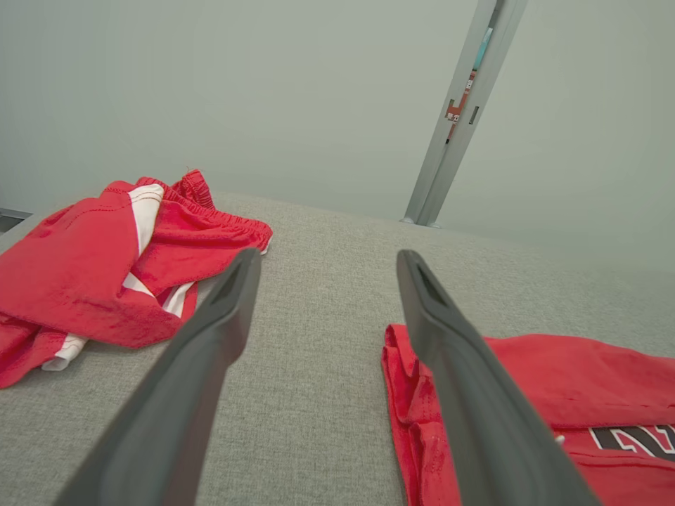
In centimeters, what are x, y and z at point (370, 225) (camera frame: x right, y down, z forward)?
(4.1, -3.4, 43.2)

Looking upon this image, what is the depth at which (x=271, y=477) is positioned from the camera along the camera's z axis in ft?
0.58

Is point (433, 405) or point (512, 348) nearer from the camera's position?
point (433, 405)

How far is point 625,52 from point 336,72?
1.721ft

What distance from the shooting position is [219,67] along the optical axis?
0.61 metres

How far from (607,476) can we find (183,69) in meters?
0.77

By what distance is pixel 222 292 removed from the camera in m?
0.09

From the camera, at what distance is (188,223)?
0.29 metres

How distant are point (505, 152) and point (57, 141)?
3.101 ft

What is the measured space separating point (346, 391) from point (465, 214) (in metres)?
0.66

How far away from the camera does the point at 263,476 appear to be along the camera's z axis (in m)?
0.18

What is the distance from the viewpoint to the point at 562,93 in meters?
0.65

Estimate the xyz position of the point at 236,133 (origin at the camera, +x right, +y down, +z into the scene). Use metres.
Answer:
(-0.205, -0.244, 0.682)

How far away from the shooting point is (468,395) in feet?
0.22

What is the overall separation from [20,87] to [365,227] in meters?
0.76

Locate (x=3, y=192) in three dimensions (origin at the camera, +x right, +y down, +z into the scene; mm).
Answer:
(-788, -142, 740)

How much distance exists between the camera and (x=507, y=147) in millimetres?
709

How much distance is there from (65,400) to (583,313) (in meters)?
0.44

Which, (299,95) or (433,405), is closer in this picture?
(433,405)

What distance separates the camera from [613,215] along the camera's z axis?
79.7 cm

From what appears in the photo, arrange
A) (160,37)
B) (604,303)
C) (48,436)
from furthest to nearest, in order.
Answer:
(160,37) > (604,303) > (48,436)

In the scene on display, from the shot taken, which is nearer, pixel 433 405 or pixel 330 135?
pixel 433 405

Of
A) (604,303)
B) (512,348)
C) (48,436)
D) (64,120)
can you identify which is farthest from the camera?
(64,120)
